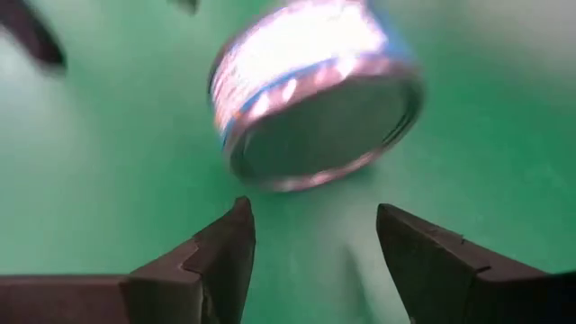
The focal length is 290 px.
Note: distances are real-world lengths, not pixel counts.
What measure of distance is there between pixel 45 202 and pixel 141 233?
0.06 metres

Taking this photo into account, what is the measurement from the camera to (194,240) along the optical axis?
73 millimetres

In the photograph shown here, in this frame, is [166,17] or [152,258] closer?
[152,258]

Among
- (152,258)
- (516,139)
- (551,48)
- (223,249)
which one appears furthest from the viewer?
(551,48)

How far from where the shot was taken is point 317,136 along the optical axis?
11.1cm

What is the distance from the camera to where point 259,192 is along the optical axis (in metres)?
0.15

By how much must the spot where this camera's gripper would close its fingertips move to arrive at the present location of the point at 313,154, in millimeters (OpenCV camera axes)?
(-1, -22, 14)

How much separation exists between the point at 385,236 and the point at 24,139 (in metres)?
0.22

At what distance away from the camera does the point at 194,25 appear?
8.83 inches

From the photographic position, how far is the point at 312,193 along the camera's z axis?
151mm

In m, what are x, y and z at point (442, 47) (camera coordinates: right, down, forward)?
(0.104, -0.080, 0.199)

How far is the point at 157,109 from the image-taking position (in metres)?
0.18

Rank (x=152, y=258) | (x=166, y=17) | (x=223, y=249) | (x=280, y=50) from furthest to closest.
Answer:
(x=166, y=17) > (x=152, y=258) > (x=280, y=50) > (x=223, y=249)

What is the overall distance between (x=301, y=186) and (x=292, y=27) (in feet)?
0.26

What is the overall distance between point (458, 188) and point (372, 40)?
98 mm

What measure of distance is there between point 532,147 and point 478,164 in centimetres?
3.3

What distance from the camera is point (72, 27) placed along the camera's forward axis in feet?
0.76

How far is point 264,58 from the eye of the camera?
3.61 inches

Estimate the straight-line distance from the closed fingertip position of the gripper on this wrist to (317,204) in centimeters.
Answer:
3.9

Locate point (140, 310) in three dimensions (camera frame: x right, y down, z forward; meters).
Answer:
(-0.021, 0.020, 0.040)

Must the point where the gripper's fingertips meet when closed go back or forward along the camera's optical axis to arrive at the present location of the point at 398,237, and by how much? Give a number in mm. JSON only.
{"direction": "back", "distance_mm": 23}

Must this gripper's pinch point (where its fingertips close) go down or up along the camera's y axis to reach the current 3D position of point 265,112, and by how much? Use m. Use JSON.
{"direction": "up", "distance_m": 0.034}

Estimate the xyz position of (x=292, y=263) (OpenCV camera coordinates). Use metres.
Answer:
(0.001, 0.046, 0.135)

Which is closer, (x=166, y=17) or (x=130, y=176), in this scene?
(x=130, y=176)

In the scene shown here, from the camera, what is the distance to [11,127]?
184 millimetres

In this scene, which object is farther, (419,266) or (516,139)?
(516,139)

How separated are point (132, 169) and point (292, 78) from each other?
122 millimetres
